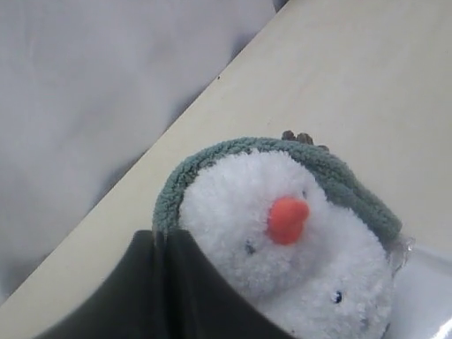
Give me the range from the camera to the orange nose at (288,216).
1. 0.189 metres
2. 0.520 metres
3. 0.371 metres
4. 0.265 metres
4. 0.265 metres
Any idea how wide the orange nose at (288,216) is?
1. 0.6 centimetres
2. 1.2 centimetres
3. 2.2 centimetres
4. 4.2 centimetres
3. 2.2 centimetres
